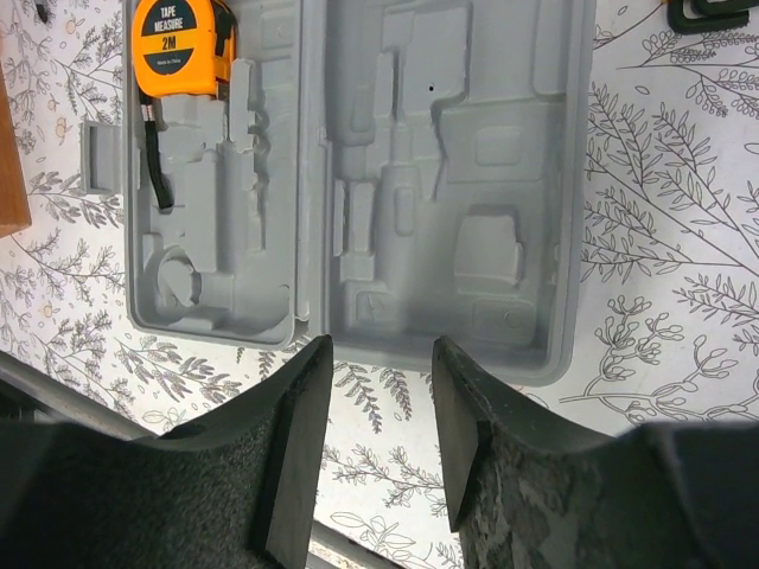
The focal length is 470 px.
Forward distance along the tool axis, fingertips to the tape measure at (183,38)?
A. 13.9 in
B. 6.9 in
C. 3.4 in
B

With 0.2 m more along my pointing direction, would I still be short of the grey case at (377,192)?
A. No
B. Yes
A

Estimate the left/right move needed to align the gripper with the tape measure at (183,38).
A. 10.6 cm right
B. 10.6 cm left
B

